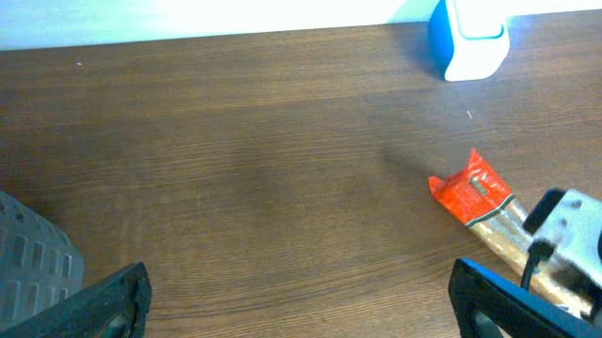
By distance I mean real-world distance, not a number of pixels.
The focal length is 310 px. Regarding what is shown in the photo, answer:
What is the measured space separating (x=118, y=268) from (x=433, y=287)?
0.358 metres

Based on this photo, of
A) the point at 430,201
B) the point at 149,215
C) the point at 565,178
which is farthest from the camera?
the point at 565,178

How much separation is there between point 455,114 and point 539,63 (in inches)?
8.36

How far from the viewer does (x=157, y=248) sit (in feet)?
1.150

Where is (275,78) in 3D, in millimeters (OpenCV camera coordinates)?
(-42, -141, 469)

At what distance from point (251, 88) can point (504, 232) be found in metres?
0.381

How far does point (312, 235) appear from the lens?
0.369m

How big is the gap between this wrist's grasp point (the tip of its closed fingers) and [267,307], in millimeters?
266

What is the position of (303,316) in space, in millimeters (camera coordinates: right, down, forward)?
(1, 160, 330)

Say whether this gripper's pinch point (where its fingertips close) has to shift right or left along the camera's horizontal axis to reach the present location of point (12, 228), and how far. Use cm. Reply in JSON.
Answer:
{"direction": "left", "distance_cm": 22.0}

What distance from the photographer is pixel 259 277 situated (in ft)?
1.131

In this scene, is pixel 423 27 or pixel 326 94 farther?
pixel 423 27

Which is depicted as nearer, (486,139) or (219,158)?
(219,158)

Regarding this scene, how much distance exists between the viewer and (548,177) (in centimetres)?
42.6

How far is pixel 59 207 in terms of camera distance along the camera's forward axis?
363 millimetres

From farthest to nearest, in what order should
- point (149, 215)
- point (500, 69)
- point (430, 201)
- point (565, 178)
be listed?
point (500, 69), point (565, 178), point (430, 201), point (149, 215)

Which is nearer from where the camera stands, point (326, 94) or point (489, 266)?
point (489, 266)

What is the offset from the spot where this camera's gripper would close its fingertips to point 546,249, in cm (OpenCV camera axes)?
(19.9, 3.1, 15.1)

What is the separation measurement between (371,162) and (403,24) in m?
0.290

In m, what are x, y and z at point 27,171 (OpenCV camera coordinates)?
(-0.345, 0.002, 0.379)

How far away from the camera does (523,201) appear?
408 mm

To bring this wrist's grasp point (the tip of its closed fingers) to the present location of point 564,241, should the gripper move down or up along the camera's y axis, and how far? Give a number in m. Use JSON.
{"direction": "down", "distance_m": 0.022}

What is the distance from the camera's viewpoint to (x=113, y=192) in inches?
14.79

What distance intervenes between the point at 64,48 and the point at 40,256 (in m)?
0.364

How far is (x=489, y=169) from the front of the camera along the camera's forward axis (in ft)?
1.184

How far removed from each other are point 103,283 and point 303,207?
1.023 ft

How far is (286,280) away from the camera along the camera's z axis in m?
0.345
